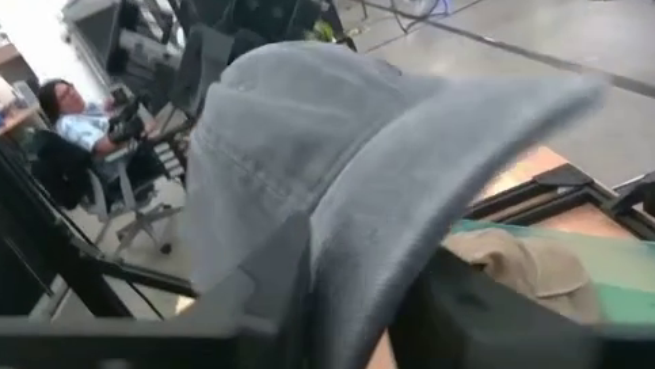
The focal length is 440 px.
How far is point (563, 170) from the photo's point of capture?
0.719m

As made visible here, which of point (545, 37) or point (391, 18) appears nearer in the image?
point (545, 37)

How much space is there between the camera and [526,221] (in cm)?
67.2

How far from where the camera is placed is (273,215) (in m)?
0.130

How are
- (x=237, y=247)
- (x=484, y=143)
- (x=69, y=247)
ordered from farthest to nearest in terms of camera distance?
(x=69, y=247)
(x=237, y=247)
(x=484, y=143)

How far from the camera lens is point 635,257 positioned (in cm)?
50.8

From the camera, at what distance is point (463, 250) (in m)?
0.422

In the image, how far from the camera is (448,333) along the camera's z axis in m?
0.068

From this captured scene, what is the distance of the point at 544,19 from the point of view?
3.672 metres

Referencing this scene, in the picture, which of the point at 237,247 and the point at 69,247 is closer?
the point at 237,247

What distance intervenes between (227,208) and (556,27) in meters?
3.965

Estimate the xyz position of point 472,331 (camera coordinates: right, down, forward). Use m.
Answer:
(0.019, 0.020, 0.061)

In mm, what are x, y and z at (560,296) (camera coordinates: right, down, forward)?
(217, 104, 430)

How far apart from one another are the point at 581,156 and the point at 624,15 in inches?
68.90

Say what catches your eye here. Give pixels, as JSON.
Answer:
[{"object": "hat", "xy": [313, 128]}]

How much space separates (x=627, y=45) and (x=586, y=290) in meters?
3.045

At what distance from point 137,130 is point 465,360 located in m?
2.110

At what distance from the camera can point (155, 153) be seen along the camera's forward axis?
2.091 metres
